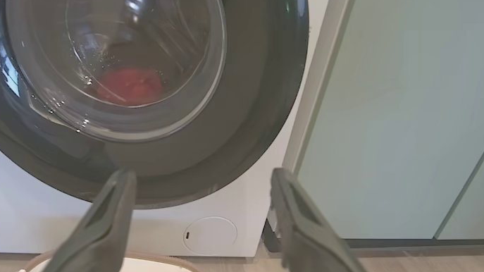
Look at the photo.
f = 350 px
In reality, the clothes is six centimetres wide.
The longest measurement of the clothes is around ten centimetres.
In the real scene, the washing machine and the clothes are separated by thirty-four centimetres, point to point.
